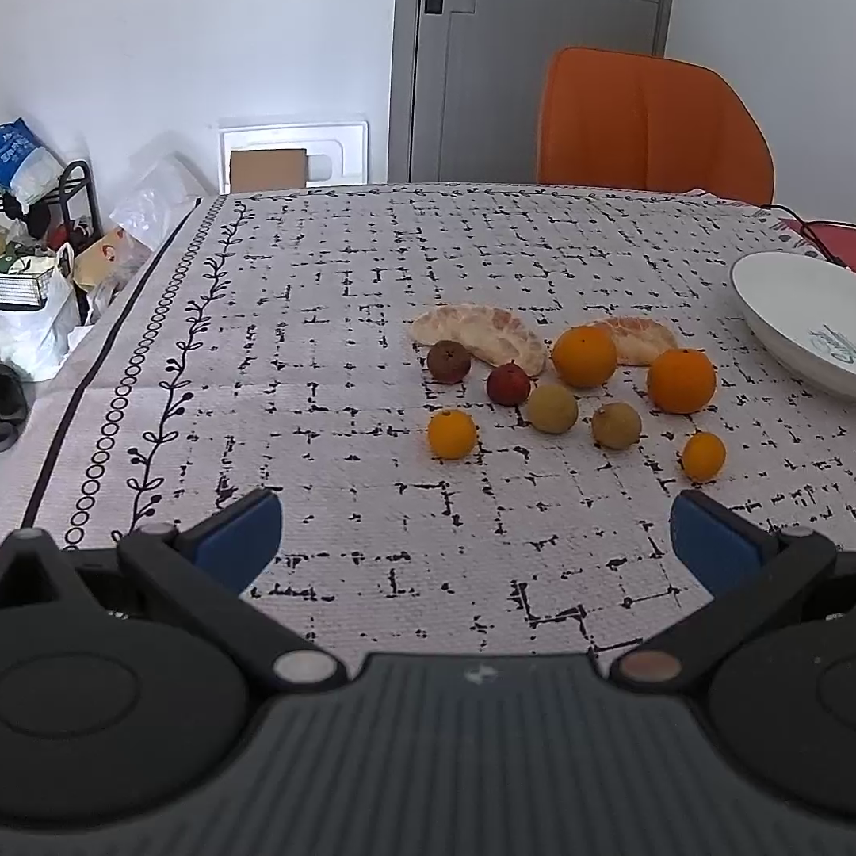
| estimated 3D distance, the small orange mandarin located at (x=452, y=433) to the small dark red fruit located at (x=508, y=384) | 2.1 in |
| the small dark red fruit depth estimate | 13.0 in |
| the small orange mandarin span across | 1.0 in |
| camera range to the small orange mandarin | 11.5 in |
